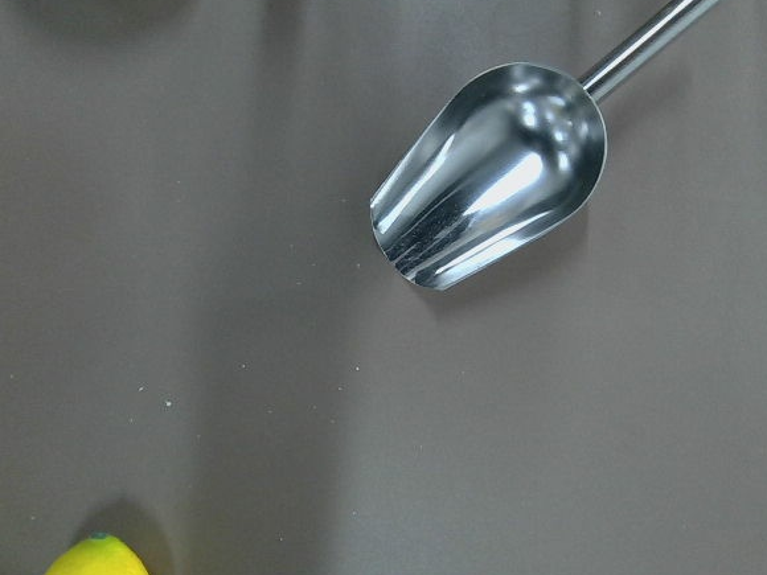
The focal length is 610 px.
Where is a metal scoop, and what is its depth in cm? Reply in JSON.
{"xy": [507, 161], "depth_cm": 35.4}
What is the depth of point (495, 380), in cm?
37.1
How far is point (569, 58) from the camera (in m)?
0.388
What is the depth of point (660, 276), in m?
0.375
